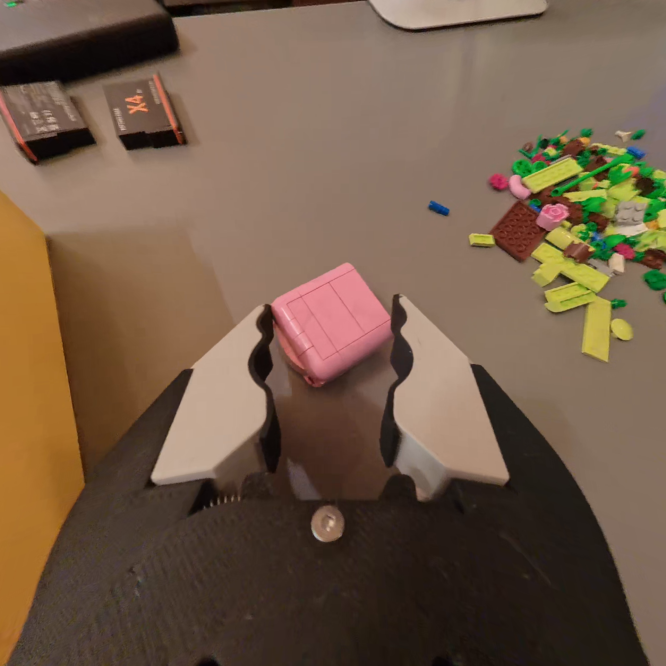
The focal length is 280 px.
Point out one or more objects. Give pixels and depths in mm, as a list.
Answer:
- pink block box (332, 324): 132 mm
- single blue pin (438, 207): 205 mm

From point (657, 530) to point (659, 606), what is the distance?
3.5 cm

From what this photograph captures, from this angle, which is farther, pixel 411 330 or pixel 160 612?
pixel 411 330

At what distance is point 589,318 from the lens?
19.2 centimetres

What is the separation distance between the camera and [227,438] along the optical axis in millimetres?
69

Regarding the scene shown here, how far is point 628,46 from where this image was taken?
1.088ft

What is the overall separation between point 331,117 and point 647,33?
45.7 centimetres

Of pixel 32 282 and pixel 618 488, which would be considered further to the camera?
pixel 618 488

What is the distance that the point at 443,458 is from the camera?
0.065m

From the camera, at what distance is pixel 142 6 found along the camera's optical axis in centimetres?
20.9

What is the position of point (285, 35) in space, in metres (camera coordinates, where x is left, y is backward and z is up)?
(0.043, -0.256, 0.273)

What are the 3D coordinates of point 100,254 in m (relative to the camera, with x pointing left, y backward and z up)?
(0.137, -0.165, 0.046)

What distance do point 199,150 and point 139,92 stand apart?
0.054 m

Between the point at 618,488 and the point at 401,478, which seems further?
the point at 618,488

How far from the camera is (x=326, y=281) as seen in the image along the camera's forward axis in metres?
0.140

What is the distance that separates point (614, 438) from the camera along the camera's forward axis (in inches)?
6.65

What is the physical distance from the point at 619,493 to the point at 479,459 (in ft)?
0.558

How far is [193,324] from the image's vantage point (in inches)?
6.24
